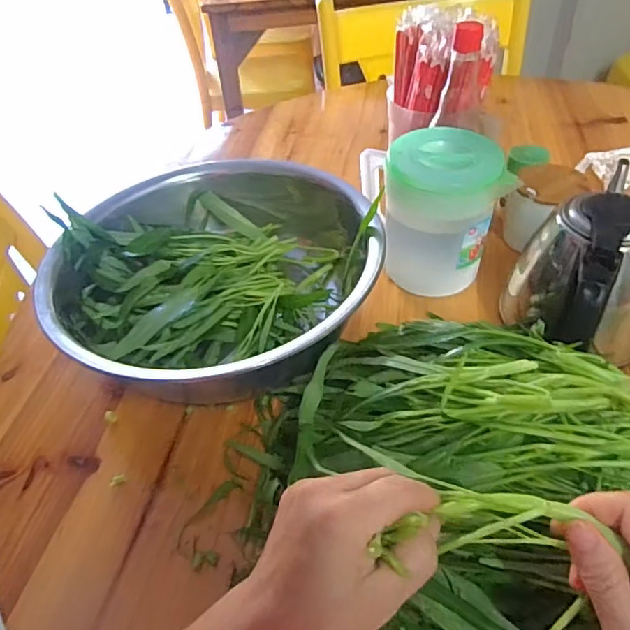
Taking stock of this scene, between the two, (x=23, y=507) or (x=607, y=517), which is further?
(x=23, y=507)

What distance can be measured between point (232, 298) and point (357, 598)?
348 mm

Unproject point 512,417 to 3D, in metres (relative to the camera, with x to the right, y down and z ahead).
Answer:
(0.133, 0.069, 0.360)

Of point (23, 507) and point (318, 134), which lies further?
point (318, 134)

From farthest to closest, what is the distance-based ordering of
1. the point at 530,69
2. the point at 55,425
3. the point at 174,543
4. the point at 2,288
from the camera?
the point at 530,69 > the point at 2,288 > the point at 55,425 > the point at 174,543

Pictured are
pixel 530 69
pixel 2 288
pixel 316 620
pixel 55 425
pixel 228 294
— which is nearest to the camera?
pixel 316 620

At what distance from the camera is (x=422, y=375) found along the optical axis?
15.67 inches

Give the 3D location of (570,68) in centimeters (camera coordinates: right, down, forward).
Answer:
(76.3, -73.6, 158.9)

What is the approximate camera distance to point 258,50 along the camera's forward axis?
5.772 feet

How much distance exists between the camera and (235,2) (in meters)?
1.362

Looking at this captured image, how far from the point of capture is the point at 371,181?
1.897 ft

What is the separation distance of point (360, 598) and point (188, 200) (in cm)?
47.6

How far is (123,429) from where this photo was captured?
1.577 feet

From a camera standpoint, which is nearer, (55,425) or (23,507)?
(23,507)

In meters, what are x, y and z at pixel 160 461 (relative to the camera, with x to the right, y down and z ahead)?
(-0.132, 0.126, 0.458)

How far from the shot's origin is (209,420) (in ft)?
1.584

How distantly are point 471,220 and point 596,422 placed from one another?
0.752 ft

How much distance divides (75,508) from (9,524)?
0.048 metres

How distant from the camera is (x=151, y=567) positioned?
39.4cm

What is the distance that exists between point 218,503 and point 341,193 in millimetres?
334

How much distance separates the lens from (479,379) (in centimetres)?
37.1

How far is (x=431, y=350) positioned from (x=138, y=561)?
27.9 centimetres

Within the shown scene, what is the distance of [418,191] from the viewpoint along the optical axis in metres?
0.504
